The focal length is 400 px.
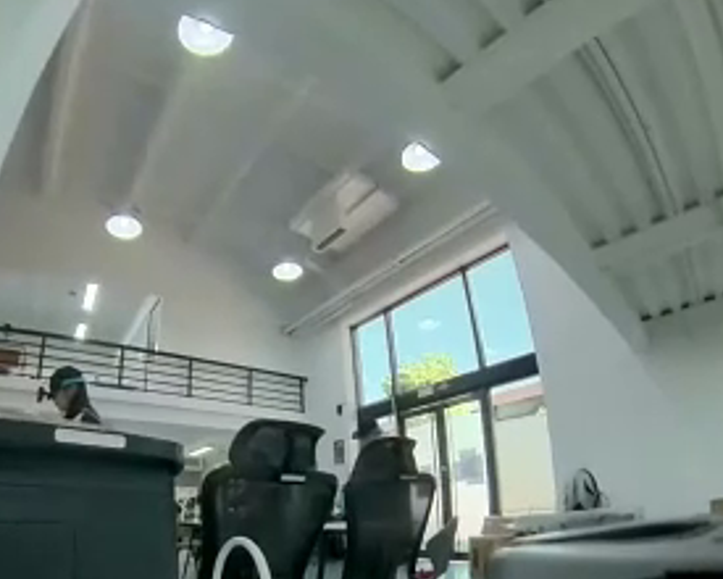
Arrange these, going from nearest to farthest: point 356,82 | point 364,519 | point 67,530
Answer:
point 67,530 → point 364,519 → point 356,82

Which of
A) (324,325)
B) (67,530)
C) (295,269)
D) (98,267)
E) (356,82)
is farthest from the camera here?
(324,325)

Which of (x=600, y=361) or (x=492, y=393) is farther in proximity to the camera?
(x=492, y=393)

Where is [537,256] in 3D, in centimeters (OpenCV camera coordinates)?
(226.4, -49.4, 544.7)

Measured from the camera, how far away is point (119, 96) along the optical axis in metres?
4.371

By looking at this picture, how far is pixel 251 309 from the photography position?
23.968 feet

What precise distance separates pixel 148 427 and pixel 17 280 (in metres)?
3.106

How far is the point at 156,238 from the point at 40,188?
1958 millimetres

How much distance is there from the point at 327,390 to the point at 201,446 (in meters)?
2.542

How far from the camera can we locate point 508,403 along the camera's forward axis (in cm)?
548.5

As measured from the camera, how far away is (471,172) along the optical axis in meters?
2.156

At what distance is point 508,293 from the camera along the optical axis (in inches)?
232.31

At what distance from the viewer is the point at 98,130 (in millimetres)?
4586

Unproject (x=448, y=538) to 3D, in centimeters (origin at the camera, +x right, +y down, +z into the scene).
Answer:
(64.3, 151.2, 226.4)

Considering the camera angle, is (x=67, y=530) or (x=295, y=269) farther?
(x=295, y=269)

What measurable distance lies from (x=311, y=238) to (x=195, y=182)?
191.2cm

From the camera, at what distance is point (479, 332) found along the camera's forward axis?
19.831 ft

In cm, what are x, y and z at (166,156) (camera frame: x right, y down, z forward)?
(-245.8, -193.1, 513.2)

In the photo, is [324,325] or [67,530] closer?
[67,530]

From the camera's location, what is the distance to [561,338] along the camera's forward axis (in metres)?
4.905

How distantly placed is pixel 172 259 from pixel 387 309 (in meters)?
3.802

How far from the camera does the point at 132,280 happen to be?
580.8cm

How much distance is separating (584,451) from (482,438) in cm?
156.3
